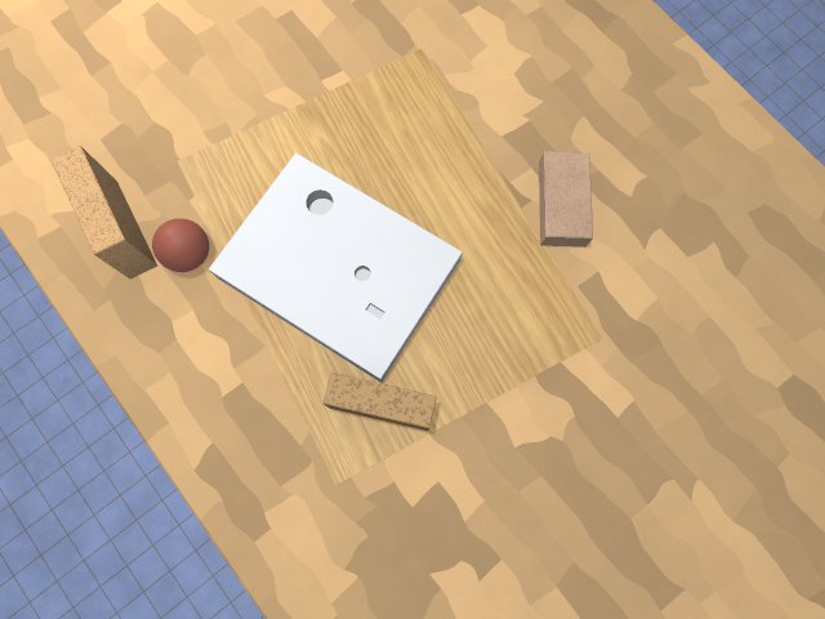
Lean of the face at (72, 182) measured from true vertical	90°
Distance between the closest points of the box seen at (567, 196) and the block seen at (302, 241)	7 cm
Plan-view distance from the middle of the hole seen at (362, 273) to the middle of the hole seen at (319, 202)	7 cm
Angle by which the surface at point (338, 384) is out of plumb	90°
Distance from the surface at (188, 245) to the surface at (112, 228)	5 cm
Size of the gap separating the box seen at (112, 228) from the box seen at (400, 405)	18 cm
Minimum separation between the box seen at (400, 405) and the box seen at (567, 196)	16 cm
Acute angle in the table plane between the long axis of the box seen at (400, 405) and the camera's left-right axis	13°
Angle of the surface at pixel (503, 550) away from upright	90°
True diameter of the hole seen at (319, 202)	2 cm
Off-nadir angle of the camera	14°
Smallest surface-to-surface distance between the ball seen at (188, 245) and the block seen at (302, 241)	1 cm
